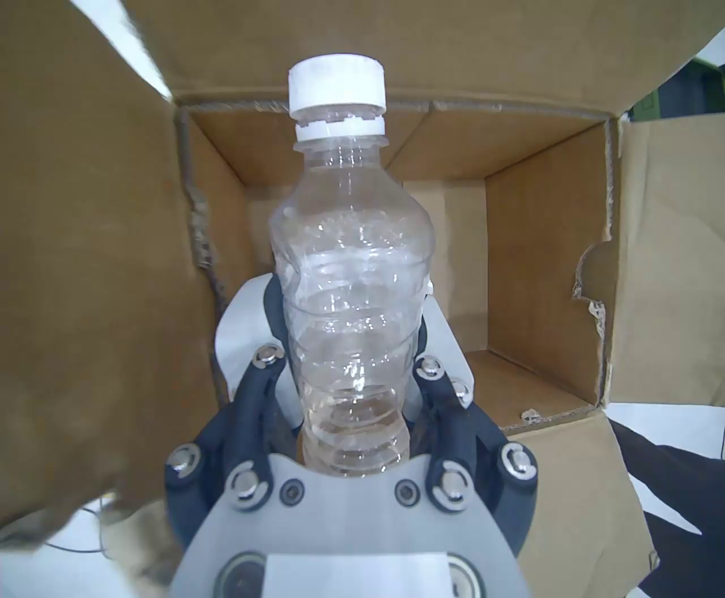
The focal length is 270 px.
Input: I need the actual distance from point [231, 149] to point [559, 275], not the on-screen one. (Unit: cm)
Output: approx 31.7 cm
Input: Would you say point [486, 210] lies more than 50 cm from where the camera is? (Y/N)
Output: N
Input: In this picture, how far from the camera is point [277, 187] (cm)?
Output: The camera is 30.2 cm from point [277, 187].
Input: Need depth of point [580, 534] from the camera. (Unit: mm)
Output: Depth: 173 mm.
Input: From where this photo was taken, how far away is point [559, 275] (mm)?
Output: Looks like 258 mm.
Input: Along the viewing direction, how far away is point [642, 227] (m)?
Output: Roughly 0.196 m from the viewpoint.
